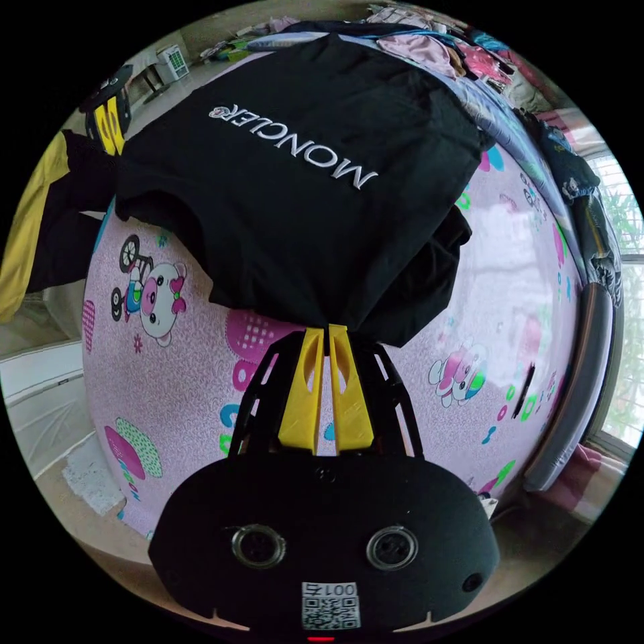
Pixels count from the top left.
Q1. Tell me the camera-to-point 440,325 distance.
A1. approximately 21.0 cm

